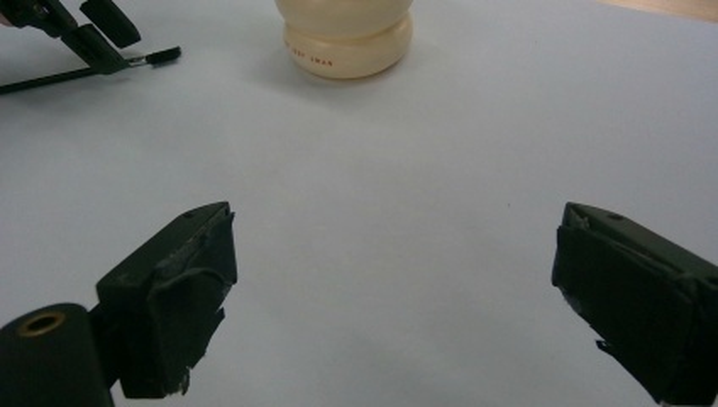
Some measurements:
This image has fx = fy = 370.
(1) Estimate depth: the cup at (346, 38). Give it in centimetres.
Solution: ~24.9cm
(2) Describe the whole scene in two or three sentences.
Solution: A wrist camera looks over a mostly empty white surface, with its own dark, worn gripper jaws open at the lower left and right. A rounded cream-colored object with small reddish lettering stands at the top, partly cut off. At the upper left, another dark gripper-like device is by a thin black brush.
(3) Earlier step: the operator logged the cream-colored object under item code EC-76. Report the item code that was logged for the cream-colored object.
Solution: The logged item code was EC-76.
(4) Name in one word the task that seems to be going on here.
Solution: Manipulation
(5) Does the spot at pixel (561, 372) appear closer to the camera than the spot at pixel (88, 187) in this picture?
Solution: Yes
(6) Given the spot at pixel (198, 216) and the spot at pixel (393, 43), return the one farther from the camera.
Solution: The spot at pixel (393, 43)
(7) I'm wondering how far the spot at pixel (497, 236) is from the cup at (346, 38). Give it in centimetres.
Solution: ~16.2cm
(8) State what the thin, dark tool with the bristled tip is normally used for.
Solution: It is normally used for brushing or applying something, such as paint or makeup.
